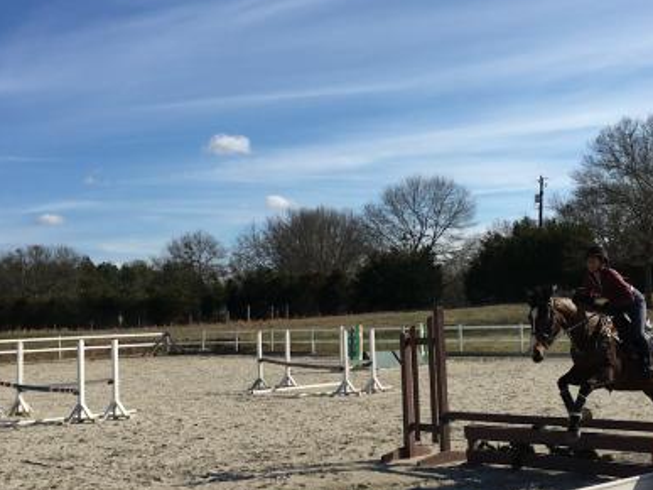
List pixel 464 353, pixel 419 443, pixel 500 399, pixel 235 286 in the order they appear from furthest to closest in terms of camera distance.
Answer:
pixel 235 286, pixel 464 353, pixel 500 399, pixel 419 443

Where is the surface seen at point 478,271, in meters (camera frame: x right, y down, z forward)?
(11.11, 1.92, 63.35)

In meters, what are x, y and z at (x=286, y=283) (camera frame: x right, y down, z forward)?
(-2.98, 2.80, 64.57)

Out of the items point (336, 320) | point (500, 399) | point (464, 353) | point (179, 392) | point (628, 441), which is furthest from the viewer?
point (336, 320)

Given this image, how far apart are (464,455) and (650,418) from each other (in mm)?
4448

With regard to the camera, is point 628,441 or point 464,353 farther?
point 464,353

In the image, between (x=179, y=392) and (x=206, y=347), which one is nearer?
(x=179, y=392)

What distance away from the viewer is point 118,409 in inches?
601

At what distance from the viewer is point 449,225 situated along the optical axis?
76.6 m

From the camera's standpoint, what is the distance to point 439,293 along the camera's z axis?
6443 cm

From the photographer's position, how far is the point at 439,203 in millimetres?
76639

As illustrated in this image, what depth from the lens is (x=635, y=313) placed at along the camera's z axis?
806 centimetres

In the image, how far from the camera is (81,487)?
9053 mm

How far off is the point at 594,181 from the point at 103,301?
1451 inches

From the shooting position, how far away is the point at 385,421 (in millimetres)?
13751

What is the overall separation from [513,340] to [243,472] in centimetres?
2369

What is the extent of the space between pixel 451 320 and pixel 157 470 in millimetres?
36004

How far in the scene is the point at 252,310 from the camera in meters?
65.5

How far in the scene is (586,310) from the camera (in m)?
8.17

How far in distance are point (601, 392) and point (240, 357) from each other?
66.8 feet

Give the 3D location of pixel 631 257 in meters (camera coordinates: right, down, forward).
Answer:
(14.96, 0.63, 42.06)

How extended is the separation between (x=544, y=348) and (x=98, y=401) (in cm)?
1317

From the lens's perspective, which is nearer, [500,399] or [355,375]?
[500,399]
